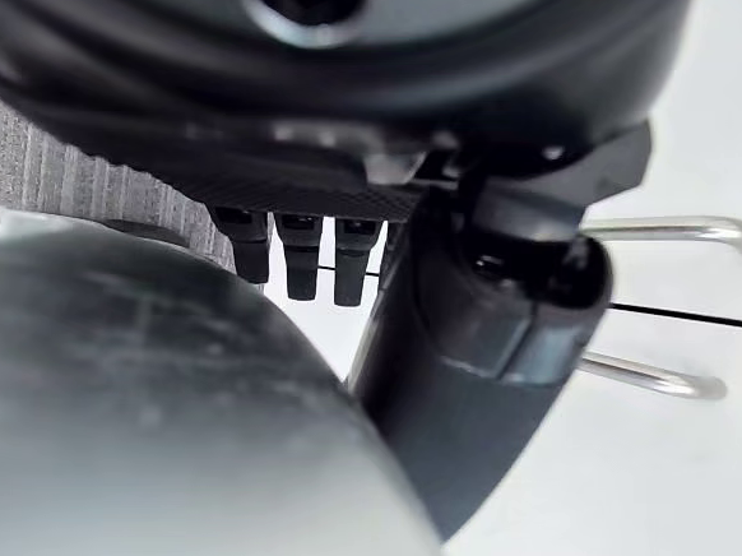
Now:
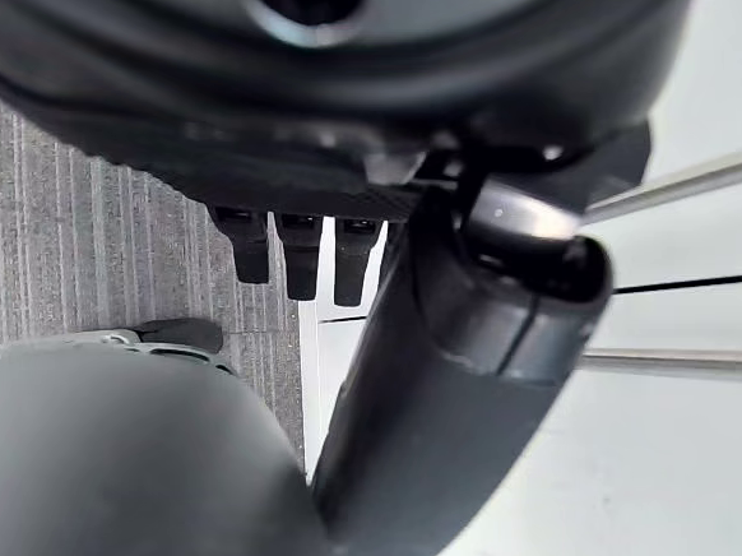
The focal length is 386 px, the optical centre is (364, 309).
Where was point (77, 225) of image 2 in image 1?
hidden
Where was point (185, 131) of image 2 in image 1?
on the gripper
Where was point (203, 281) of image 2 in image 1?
hidden
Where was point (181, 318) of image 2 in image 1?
[153, 224]
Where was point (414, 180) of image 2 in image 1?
on the gripper
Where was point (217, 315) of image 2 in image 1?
[191, 230]
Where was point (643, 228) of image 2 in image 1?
hidden
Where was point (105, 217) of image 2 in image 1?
hidden
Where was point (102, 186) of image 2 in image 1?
hidden
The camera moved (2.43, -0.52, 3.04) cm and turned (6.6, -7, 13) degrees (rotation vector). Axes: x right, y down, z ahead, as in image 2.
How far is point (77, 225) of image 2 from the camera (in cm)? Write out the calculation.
Match in image 1: hidden, so can't triangulate
Depth by eye ≈ 62.0 cm
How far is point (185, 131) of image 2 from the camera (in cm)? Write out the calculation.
Match in image 1: it moves with the camera, so can't triangulate
Depth by eye ≈ 5.2 cm
